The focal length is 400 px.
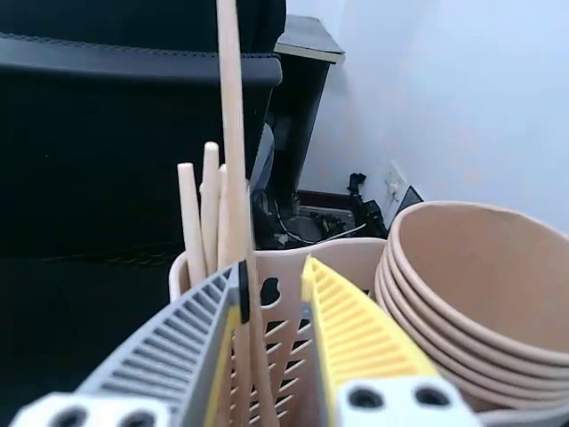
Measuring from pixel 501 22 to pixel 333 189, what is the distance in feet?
2.964

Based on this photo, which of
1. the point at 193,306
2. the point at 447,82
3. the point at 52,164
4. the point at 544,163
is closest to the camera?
the point at 193,306

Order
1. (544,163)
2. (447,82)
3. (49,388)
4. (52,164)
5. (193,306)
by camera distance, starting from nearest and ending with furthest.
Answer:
(193,306), (49,388), (52,164), (544,163), (447,82)

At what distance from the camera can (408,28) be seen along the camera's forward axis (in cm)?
141.8

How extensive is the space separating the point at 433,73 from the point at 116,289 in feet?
4.147

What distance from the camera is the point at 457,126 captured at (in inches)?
46.41

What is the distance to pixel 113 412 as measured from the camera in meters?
0.068

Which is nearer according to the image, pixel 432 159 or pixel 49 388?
pixel 49 388

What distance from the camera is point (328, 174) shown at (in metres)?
1.734

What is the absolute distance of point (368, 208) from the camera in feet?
5.365

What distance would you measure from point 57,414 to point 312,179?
5.561 feet

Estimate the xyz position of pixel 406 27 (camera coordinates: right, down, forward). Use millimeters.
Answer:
(461, -631, 1415)

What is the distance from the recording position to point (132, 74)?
10.70 inches

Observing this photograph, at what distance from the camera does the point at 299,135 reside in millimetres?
1578

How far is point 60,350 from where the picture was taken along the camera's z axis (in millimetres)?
268

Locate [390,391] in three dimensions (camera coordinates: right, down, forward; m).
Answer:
(0.021, 0.033, 0.074)

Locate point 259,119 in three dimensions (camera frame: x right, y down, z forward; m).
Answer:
(-0.013, -0.073, 0.331)

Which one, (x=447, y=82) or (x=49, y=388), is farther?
(x=447, y=82)

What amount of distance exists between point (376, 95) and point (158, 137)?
1.368m

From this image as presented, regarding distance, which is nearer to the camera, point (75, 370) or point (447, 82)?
point (75, 370)

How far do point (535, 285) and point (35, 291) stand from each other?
12.45 inches

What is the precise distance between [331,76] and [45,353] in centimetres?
143.2

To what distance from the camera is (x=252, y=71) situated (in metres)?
0.286
